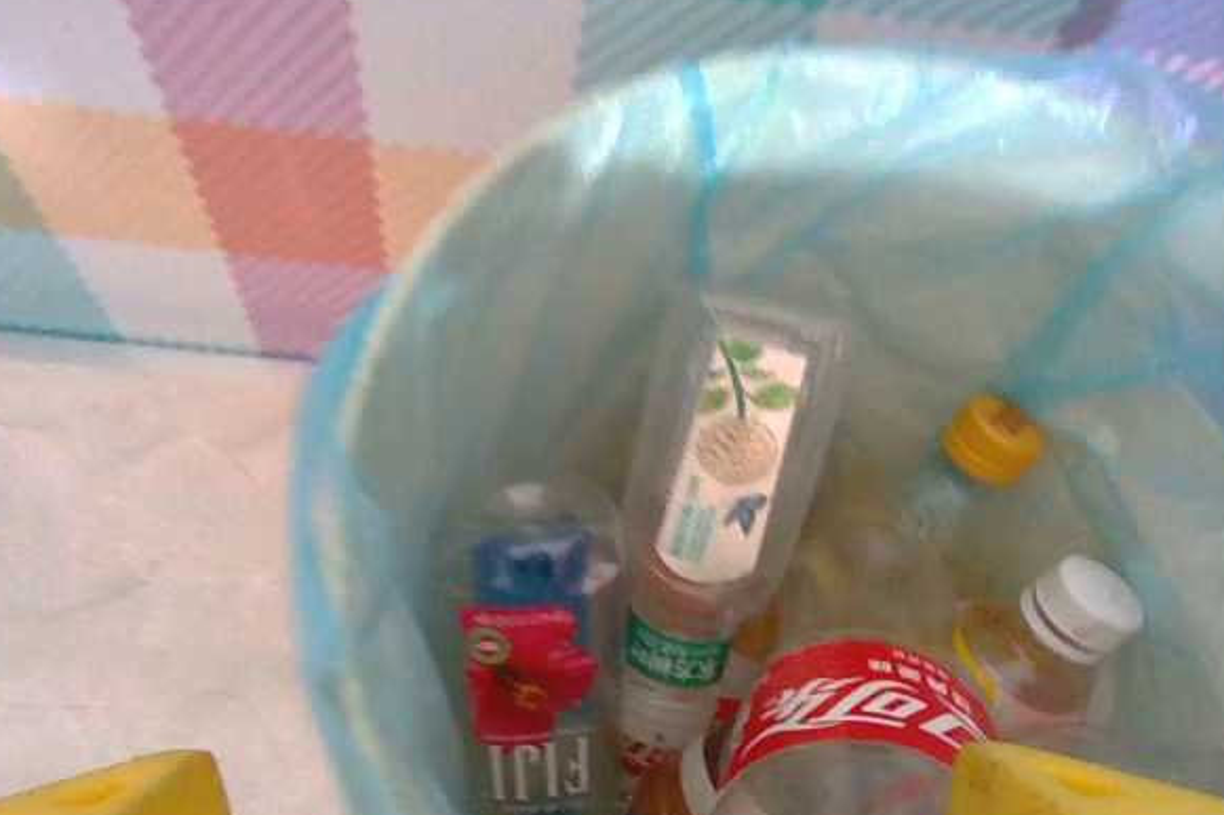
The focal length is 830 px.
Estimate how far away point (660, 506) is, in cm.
26.4
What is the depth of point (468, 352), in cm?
21.6
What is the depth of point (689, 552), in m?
0.26
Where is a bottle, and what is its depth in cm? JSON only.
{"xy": [1033, 653], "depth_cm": 27.7}
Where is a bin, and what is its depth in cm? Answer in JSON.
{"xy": [1029, 228], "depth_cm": 24.6}
